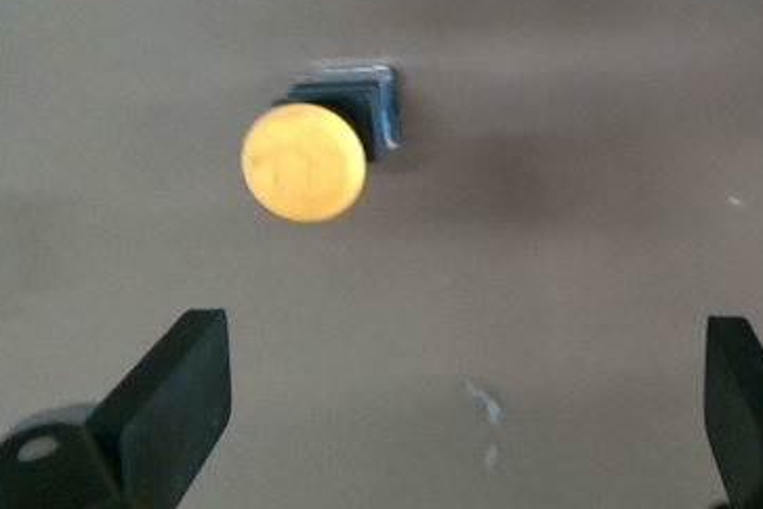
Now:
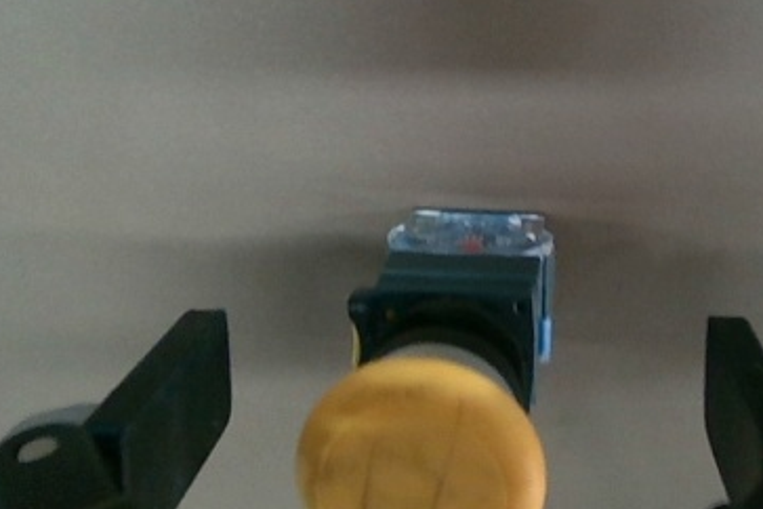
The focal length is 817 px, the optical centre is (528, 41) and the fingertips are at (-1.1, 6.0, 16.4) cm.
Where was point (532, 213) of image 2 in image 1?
[383, 65]
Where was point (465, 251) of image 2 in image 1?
[337, 80]
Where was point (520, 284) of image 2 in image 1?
[365, 91]
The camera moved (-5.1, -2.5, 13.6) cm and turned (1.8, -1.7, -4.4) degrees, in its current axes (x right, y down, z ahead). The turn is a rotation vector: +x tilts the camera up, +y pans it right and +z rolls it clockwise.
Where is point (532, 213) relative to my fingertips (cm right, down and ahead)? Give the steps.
Match in image 1: (383, 65)
Lens distortion: small
Without the rotation = (383, 65) rotated by (-1.8, 1.7, 4.4) degrees = (405, 80)
Disparity in y = 80 - 213 = -133 px
Pixels from centre = 80 - 41 = 39 px
Depth = (focal length * move down - pixels from centre * move ahead) / disparity = (817 * (-2.5) - 39 * 13.6) / (-133) = (-2042.5 - 530.4) / (-133) = -2572.9 / (-133) = 19.3 cm
Right of the camera = (x - centre x) * depth / focal length = (532 - 528) * 19.3 / 817 = 0.1 cm
Down from the camera = (y - centre y) * depth / focal length = (213 - 41) * 19.3 / 817 = 4.1 cm
Offset = (right, down, depth) - fingertips = (0.1, 4.1, 19.3) - (-1.1, 6.0, 16.4) = (1.2, -1.9, 2.9) cm
Between the fingers? no
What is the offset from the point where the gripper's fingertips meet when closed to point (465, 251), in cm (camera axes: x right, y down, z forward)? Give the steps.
Match in image 1: (337, 80)
Lens distortion: small
Without the rotation = (337, 80) rotated by (-1.8, 1.7, 4.4) degrees = (359, 92)
Disparity in y = 92 - 251 = -159 px
Pixels from centre = 92 - 41 = 51 px
Depth = (focal length * move down - pixels from centre * move ahead) / disparity = (817 * (-2.5) - 51 * 13.6) / (-159) = (-2042.5 - 693.6) / (-159) = -2736.1 / (-159) = 17.2 cm
Right of the camera = (x - centre x) * depth / focal length = (465 - 528) * 17.2 / 817 = -1.3 cm
Down from the camera = (y - centre y) * depth / focal length = (251 - 41) * 17.2 / 817 = 4.4 cm
Offset = (right, down, depth) - fingertips = (-1.3, 4.4, 17.2) - (-1.1, 6.0, 16.4) = (-0.2, -1.6, 0.8) cm
Between the fingers? maybe
